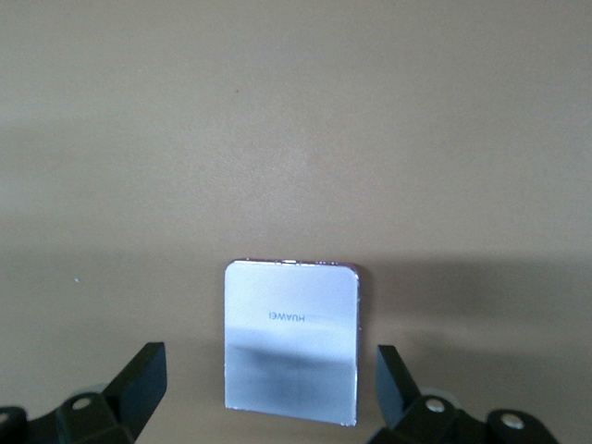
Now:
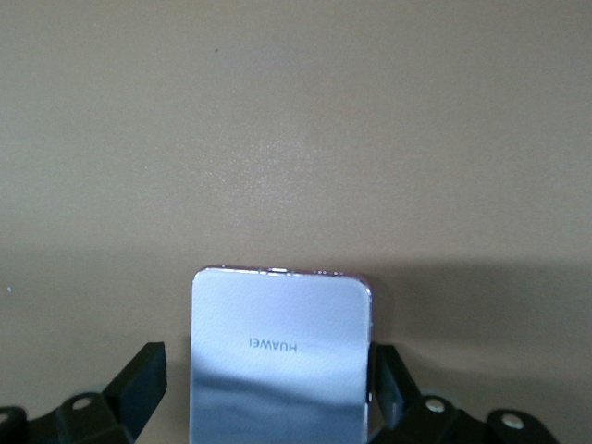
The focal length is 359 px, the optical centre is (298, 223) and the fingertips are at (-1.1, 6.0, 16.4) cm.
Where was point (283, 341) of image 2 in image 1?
[294, 313]
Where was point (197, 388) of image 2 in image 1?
[230, 356]
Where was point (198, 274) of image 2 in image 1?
[229, 265]
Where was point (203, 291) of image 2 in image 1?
[233, 278]
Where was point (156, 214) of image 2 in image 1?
[193, 219]
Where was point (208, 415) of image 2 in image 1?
[238, 380]
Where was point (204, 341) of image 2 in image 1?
[235, 316]
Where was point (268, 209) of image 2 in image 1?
[280, 215]
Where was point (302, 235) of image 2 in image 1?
[306, 234]
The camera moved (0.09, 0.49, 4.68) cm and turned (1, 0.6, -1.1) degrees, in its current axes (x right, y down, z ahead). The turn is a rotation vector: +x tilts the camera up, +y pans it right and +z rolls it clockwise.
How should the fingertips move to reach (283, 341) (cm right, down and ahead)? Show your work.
Match in image 1: (294, 313)
Lens distortion: small
With the camera's turn undone = (294, 313) rotated by (-1, -0.6, 1.1) degrees = (288, 320)
Shift in y = 320 - 341 = -21 px
Pixels from centre = 320 - 223 = 97 px
Depth = (focal length * move down - pixels from centre * move ahead) / shift = (359 * 0.49 - 97 * 4.68) / (-21) = (175.91 - 453.96) / (-21) = -278.05 / (-21) = 13.2 cm
Right of the camera = (x - centre x) * depth / focal length = (283 - 298) * 13.2 / 359 = -0.6 cm
Down from the camera = (y - centre y) * depth / focal length = (341 - 223) * 13.2 / 359 = 4.3 cm
From the fingertips = (right, down, depth) - fingertips = (-0.6, 4.3, 13.2) - (-1.1, 6.0, 16.4) = (0.5, -1.7, -3.2) cm
Between the fingers? no
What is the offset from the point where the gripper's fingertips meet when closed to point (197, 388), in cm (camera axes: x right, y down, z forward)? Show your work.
Match in image 1: (230, 356)
Lens distortion: small
With the camera's turn undone = (230, 356) rotated by (-1, -0.6, 1.1) degrees = (223, 362)
Shift in x = 223 - 197 = 26 px
Pixels from centre = 223 - 298 = -75 px
Depth = (focal length * move right - pixels from centre * move ahead) / shift = (359 * 0.09 - (-75) * 4.68) / 26 = (32.31 - (-351)) / 26 = 383.31 / 26 = 14.7 cm
Right of the camera = (x - centre x) * depth / focal length = (197 - 298) * 14.7 / 359 = -4.1 cm
Down from the camera = (y - centre y) * depth / focal length = (388 - 223) * 14.7 / 359 = 6.8 cm
From the fingertips = (right, down, depth) - fingertips = (-4.1, 6.8, 14.7) - (-1.1, 6.0, 16.4) = (-3.0, 0.8, -1.7) cm
Between the fingers? maybe
